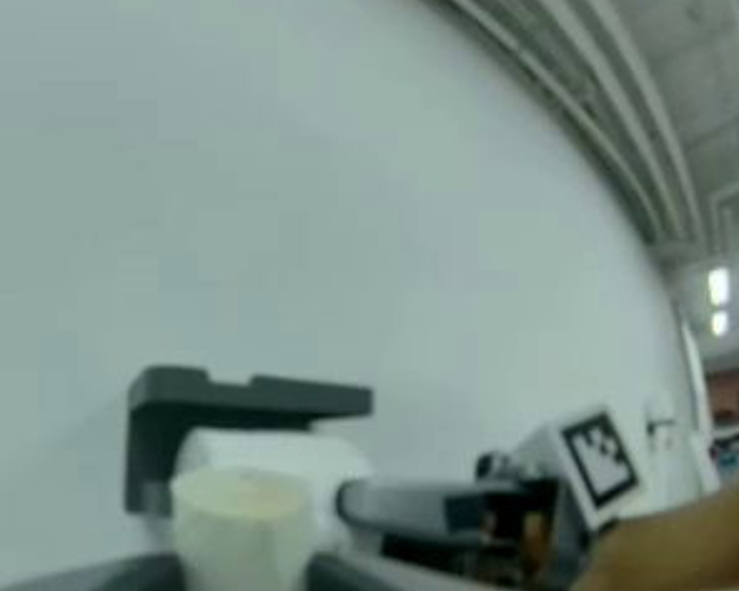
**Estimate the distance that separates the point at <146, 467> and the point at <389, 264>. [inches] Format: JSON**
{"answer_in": 14.7}

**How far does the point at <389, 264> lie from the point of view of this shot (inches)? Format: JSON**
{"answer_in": 19.8}

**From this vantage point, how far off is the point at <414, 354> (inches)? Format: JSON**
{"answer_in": 18.7}

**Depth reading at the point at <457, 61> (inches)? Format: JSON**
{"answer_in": 44.3}

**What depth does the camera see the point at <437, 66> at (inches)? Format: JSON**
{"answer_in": 38.4}

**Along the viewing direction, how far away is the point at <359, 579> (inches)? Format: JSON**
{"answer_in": 2.9}

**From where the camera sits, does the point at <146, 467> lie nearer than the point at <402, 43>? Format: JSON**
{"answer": true}

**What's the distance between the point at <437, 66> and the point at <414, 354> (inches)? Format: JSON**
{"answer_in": 33.1}

